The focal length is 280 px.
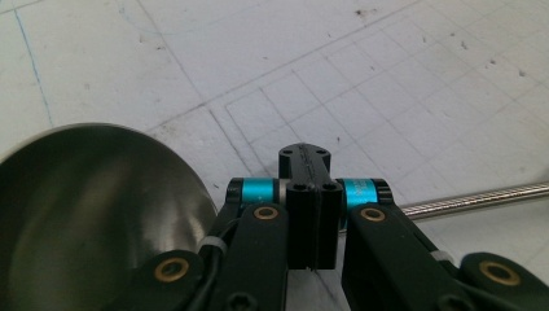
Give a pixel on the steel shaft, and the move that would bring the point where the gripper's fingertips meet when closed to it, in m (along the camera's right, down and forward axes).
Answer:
(478, 197), offset (0.072, 0.009, -0.002)

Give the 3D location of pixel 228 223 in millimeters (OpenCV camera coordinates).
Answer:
(-12, 17, 72)

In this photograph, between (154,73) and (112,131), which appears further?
(154,73)

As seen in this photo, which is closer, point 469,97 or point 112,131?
point 112,131

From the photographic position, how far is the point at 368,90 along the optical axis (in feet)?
0.449

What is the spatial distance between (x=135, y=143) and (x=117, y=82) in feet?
0.185

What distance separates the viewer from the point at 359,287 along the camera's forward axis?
0.217ft

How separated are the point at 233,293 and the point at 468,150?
120 mm

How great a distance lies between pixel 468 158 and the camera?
0.119 meters

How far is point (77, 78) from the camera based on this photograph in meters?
0.141

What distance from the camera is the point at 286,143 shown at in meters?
0.123

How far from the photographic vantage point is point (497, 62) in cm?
14.5

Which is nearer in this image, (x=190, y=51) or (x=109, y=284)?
(x=109, y=284)

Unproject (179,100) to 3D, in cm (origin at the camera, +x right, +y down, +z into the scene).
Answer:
(-4.6, -2.6, 13.5)

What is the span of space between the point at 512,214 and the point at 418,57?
8.5 cm

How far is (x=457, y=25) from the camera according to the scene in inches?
6.25

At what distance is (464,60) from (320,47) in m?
0.075

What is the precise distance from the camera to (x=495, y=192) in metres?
0.112
